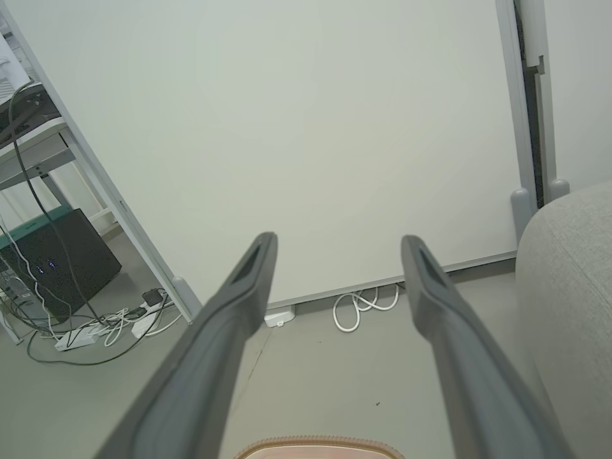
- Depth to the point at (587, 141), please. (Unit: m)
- 0.563 meters
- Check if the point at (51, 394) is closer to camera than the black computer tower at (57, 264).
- yep
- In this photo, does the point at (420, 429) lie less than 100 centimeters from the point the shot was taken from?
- yep
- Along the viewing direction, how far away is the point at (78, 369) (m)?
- 1.239 meters
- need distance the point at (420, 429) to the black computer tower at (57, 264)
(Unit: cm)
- 191.3 centimeters
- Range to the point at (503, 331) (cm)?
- 63.2 centimeters
